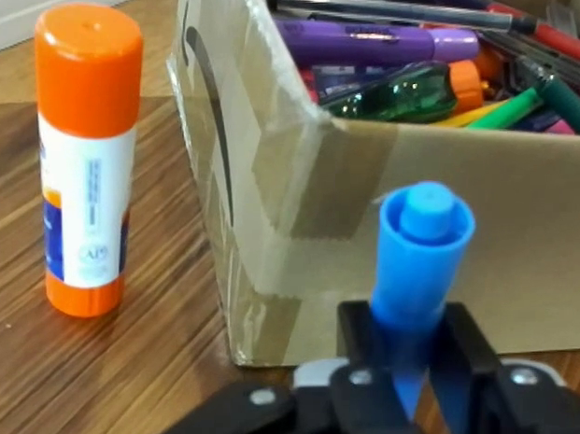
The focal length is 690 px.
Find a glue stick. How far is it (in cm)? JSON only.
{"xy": [86, 35], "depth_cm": 17.1}
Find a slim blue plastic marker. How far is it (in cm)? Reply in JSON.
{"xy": [427, 220], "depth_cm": 13.6}
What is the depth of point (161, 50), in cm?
231.4
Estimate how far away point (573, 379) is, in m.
0.28
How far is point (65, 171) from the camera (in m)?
0.19
